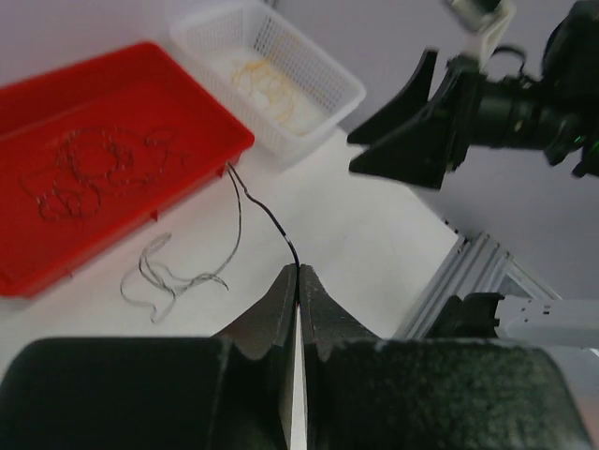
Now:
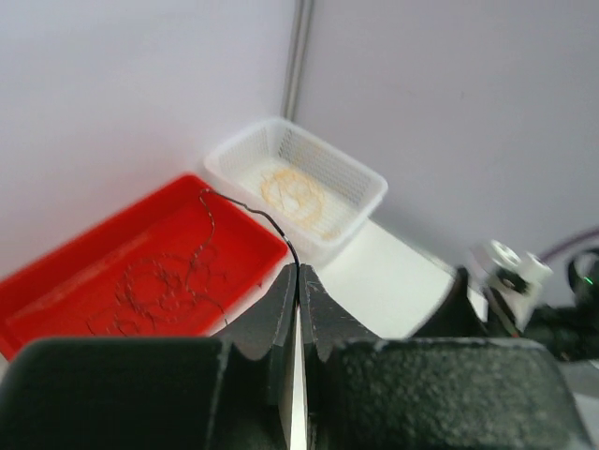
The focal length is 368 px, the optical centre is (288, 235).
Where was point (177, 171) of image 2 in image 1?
[137, 36]
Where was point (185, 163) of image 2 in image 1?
[148, 29]
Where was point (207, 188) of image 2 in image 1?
[170, 62]
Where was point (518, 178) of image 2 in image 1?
hidden
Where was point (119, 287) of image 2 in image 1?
[60, 152]
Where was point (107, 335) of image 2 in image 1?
[44, 199]
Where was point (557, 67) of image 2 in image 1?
out of view
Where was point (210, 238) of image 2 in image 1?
[169, 118]
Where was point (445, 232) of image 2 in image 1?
hidden
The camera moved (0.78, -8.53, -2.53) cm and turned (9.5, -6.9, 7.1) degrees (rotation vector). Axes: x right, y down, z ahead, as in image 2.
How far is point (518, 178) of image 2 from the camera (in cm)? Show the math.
Same point in image 1: hidden, so can't triangulate
Estimated depth ≈ 67.0 cm
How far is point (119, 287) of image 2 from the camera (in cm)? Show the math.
Same point in image 1: (60, 152)
Lens distortion: small
Corrected for the turn = (60, 152) rotated by (-9.5, 6.9, -7.1) degrees = (116, 241)
Shift in y = 241 − 287 = -46 px
Pixels from centre = 241 − 235 = 6 px
Depth = (focal length × move down − pixels from centre × move ahead) / shift = (368 × (-8.53) − 6 × (-2.53)) / (-46) = (-3139.04 − (-15.18)) / (-46) = -3123.86 / (-46) = 67.9 cm
